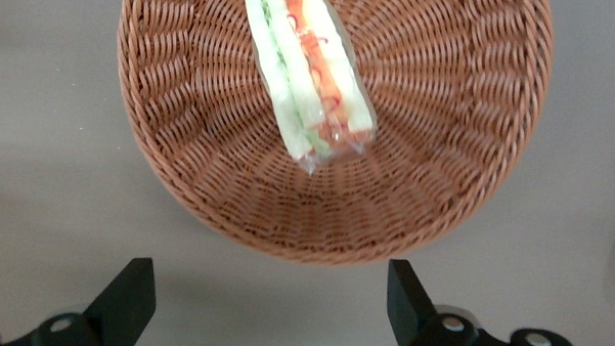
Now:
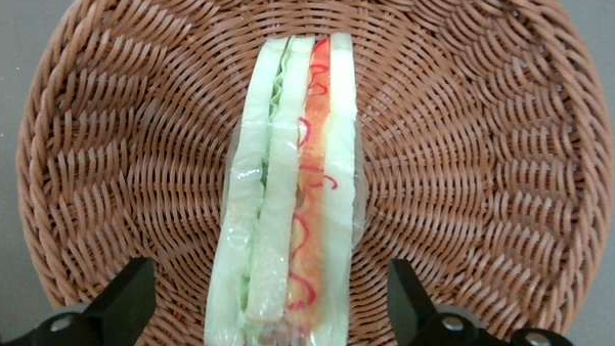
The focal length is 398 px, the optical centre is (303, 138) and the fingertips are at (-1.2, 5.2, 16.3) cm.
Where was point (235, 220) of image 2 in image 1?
[275, 90]
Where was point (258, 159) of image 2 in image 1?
[273, 52]
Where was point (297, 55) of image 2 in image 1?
out of view
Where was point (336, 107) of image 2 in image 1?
out of view
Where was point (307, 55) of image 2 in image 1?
out of view
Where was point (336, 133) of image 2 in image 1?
[312, 11]
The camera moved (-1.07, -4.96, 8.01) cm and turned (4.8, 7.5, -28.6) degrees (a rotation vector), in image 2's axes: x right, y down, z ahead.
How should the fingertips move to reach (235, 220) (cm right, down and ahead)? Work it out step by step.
Same point in image 1: (275, 90)
Lens distortion: small
With the camera's turn undone = (275, 90) rotated by (-4.8, -7.5, 28.6) degrees = (243, 101)
Disparity in y = 101 − 220 = -119 px
Pixels from centre = 101 − 138 = -37 px
Depth = (focal length × move down − pixels from centre × move ahead) ÷ disparity = (398 × (-4.96) − (-37) × 8.01) ÷ (-119) = (-1974.08 − (-296.37)) ÷ (-119) = -1677.71 ÷ (-119) = 14.1 cm
Right of the camera = (x − centre x) × depth ÷ focal length = (235 − 303) × 14.1 ÷ 398 = -2.4 cm
Down from the camera = (y − centre y) × depth ÷ focal length = (220 − 138) × 14.1 ÷ 398 = 2.9 cm
Offset = (right, down, depth) − fingertips = (-2.4, 2.9, 14.1) − (-1.2, 5.2, 16.3) = (-1.2, -2.3, -2.2) cm
Is that point where the fingertips would close? no
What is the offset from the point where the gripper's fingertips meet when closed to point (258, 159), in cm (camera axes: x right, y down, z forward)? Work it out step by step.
Same point in image 1: (273, 52)
Lens distortion: small
With the camera's turn undone = (273, 52) rotated by (-4.8, -7.5, 28.6) degrees = (260, 68)
Disparity in y = 68 − 159 = -91 px
Pixels from centre = 68 − 138 = -70 px
Depth = (focal length × move down − pixels from centre × move ahead) ÷ disparity = (398 × (-4.96) − (-70) × 8.01) ÷ (-91) = (-1974.08 − (-560.7)) ÷ (-91) = -1413.38 ÷ (-91) = 15.5 cm
Right of the camera = (x − centre x) × depth ÷ focal length = (258 − 303) × 15.5 ÷ 398 = -1.8 cm
Down from the camera = (y − centre y) × depth ÷ focal length = (159 − 138) × 15.5 ÷ 398 = 0.8 cm
Offset = (right, down, depth) − fingertips = (-1.8, 0.8, 15.5) − (-1.2, 5.2, 16.3) = (-0.6, -4.4, -0.8) cm
Is that point where the fingertips would close? no
